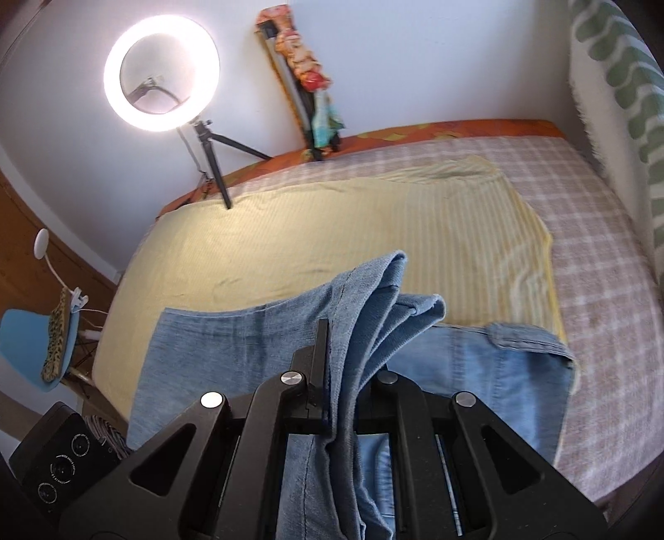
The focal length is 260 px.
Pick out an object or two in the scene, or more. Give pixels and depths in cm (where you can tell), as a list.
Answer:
- yellow cloth [316,237]: 35.3 cm
- checked sheet [606,270]
- pants [233,345]

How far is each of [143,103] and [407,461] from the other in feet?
2.11

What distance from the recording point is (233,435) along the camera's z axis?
0.06 metres

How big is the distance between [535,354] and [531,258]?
0.378 ft

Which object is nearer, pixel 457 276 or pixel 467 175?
pixel 457 276

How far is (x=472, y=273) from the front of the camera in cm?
24.4

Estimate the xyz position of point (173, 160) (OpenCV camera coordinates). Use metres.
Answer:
(-0.439, -0.282, 0.573)

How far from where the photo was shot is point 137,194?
0.68m

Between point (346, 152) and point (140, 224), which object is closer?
point (346, 152)

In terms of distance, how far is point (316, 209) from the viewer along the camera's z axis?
38.5 cm

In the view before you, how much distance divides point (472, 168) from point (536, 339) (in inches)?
10.10

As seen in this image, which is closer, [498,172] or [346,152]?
[498,172]

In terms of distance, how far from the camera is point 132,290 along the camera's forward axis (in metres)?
0.51

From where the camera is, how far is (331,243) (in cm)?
33.7

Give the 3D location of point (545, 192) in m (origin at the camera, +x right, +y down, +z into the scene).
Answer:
(0.299, -0.099, 0.259)

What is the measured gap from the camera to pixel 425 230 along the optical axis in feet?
0.97

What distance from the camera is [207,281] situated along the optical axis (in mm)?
391

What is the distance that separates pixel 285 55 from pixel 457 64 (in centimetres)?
30.2
